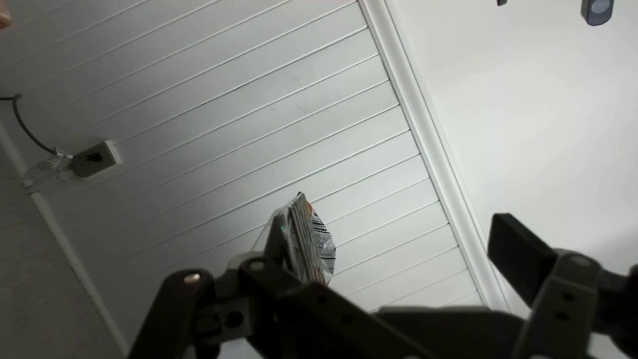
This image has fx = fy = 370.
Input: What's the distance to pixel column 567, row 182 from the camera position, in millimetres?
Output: around 1171 mm
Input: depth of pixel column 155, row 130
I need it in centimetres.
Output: around 107.7 cm
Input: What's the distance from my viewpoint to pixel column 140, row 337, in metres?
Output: around 0.085 m
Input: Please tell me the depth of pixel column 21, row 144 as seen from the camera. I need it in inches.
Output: around 41.3 in
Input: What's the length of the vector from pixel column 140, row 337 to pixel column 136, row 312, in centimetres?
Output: around 124.1 cm
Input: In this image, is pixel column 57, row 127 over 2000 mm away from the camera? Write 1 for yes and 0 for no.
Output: 0
